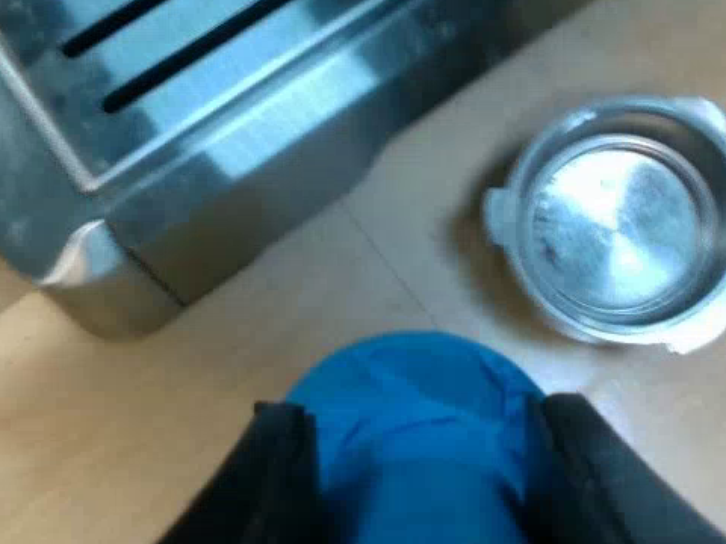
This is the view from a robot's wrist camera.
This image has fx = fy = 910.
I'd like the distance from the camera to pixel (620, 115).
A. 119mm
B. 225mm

B

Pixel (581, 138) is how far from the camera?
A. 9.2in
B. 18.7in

A

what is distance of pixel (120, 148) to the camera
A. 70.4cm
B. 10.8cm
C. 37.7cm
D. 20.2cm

D

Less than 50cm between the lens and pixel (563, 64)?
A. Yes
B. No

A

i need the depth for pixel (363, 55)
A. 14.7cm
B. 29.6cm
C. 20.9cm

C

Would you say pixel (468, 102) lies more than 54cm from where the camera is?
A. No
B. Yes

A

